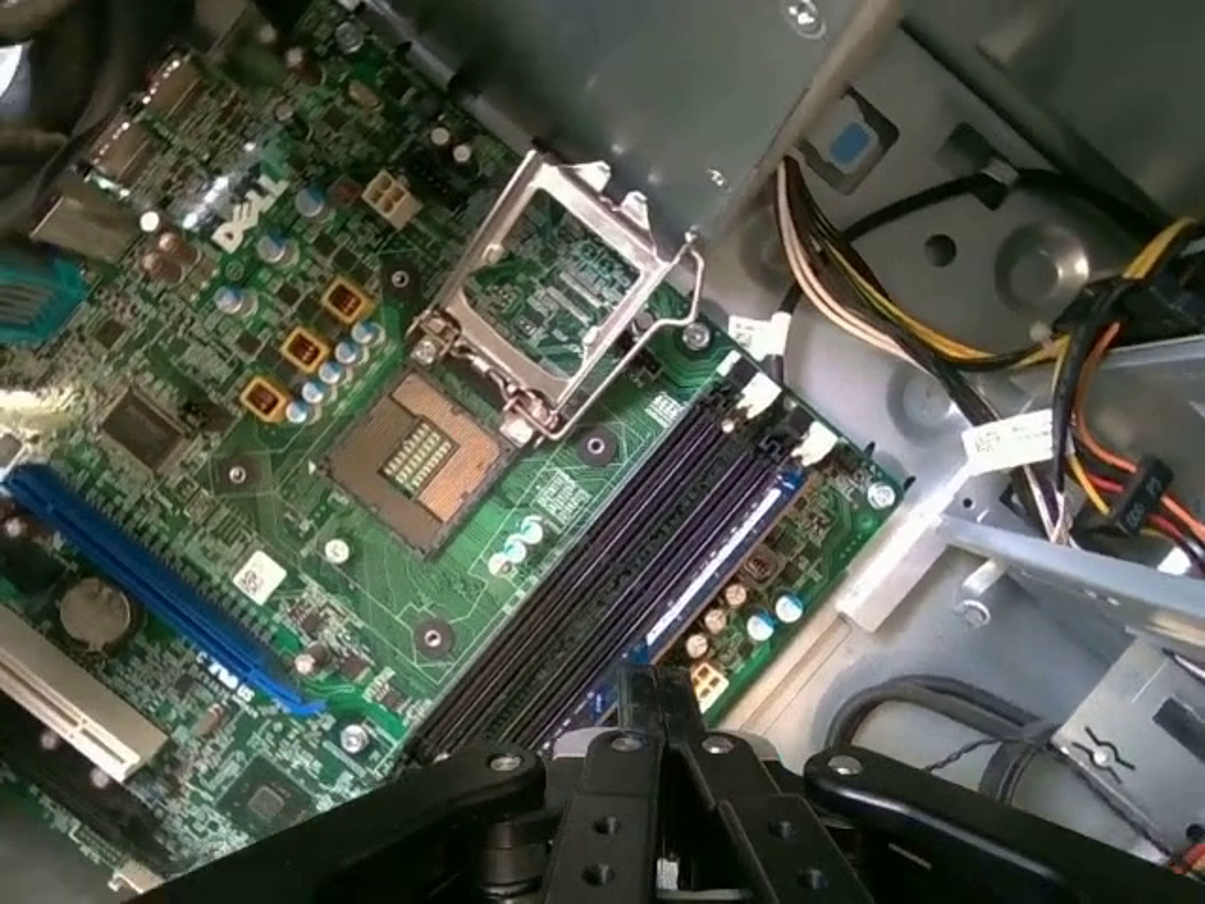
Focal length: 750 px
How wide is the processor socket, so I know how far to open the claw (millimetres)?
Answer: 40 millimetres
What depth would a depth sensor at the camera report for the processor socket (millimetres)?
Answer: 217 millimetres
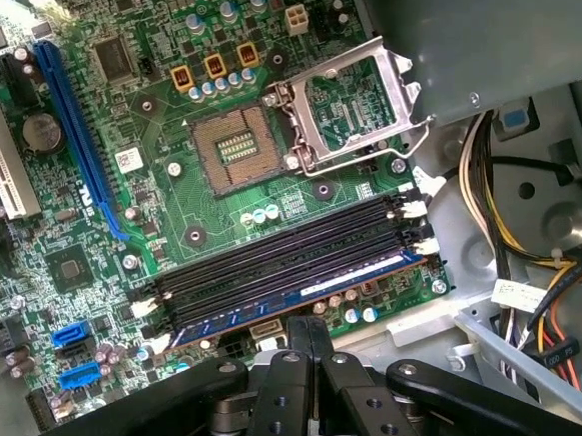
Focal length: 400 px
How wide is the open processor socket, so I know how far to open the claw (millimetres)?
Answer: 39 millimetres
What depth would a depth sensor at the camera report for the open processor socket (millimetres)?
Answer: 214 millimetres
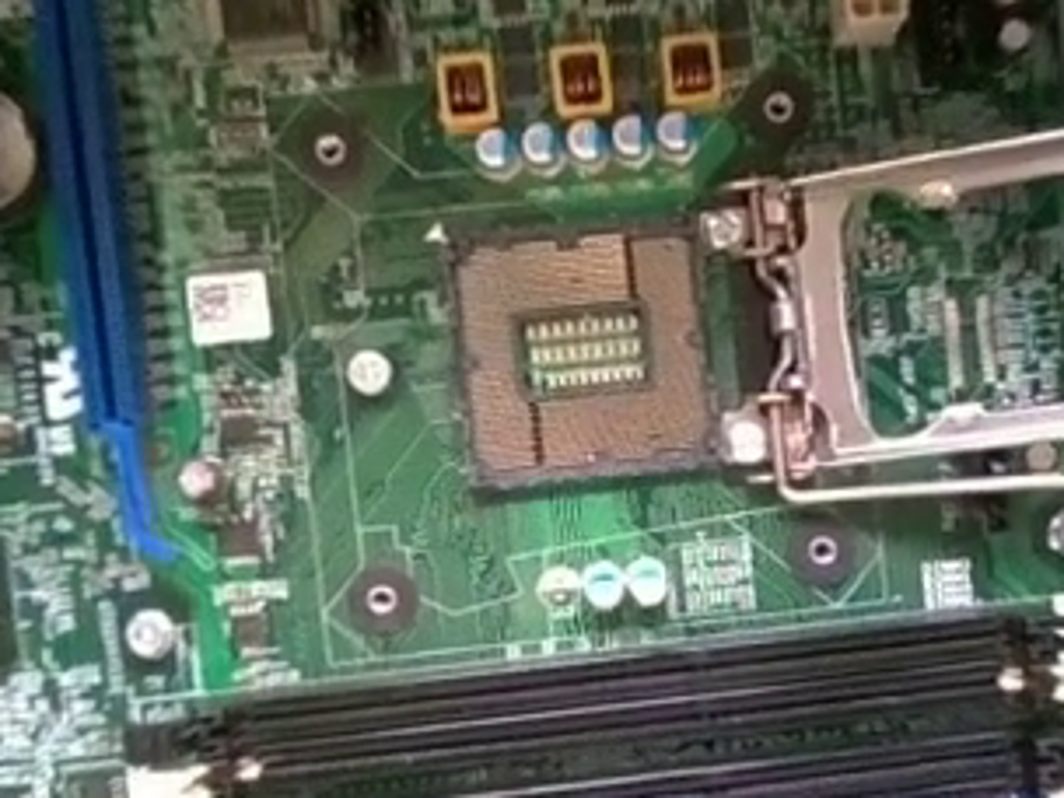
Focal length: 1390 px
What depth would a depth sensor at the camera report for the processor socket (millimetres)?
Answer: 230 millimetres
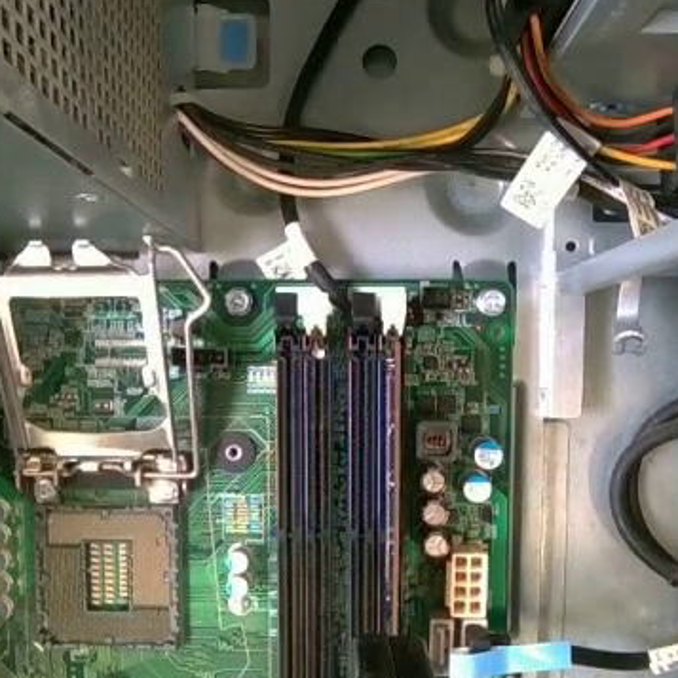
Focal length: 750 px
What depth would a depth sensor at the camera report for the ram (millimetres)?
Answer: 212 millimetres
